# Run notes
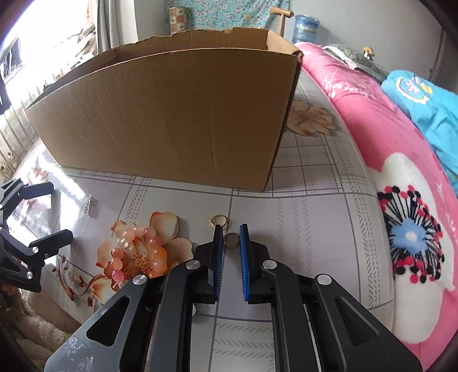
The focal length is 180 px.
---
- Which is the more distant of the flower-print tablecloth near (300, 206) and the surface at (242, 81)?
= flower-print tablecloth near (300, 206)
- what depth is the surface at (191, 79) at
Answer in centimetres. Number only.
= 7.2
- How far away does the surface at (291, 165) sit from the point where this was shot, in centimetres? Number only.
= 16.1
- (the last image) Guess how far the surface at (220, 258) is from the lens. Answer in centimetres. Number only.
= 9.7
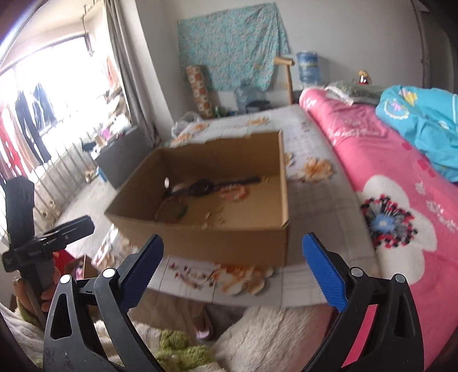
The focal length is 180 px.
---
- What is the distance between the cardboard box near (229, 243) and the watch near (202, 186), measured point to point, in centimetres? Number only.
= 22.2
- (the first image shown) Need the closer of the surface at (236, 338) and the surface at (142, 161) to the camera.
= surface at (236, 338)
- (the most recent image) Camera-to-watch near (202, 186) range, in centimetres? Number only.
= 39.8
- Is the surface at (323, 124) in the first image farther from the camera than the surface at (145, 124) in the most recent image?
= no
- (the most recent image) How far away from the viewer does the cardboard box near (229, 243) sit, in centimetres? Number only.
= 19.7
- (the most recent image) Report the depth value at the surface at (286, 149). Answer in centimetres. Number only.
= 46.8
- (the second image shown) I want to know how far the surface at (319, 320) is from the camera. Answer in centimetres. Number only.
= 17.9
